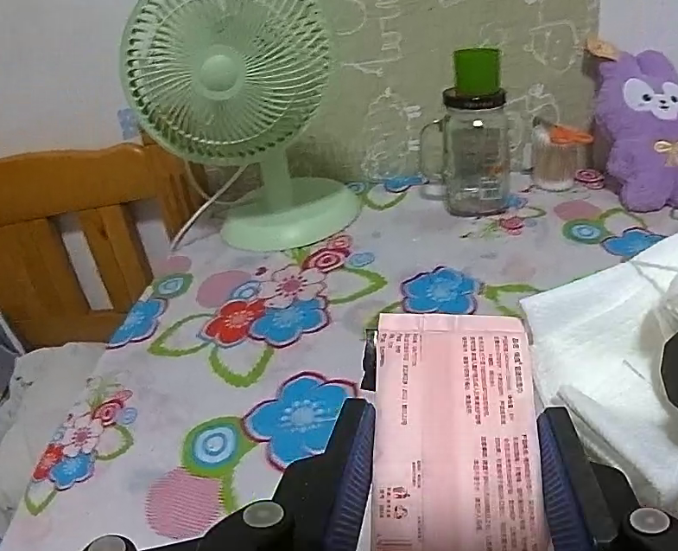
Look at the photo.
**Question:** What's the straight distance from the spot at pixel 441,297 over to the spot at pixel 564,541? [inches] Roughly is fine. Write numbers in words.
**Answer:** Fifteen inches.

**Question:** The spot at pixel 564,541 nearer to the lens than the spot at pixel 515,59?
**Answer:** Yes.

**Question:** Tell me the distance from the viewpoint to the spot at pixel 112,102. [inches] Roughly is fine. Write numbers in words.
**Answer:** Twenty-eight inches.

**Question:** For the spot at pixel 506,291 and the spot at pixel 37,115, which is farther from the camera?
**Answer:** The spot at pixel 37,115.

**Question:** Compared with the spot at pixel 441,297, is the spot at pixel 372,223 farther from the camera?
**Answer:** Yes.

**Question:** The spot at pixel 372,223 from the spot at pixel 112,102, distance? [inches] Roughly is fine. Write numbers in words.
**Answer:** Seventeen inches.

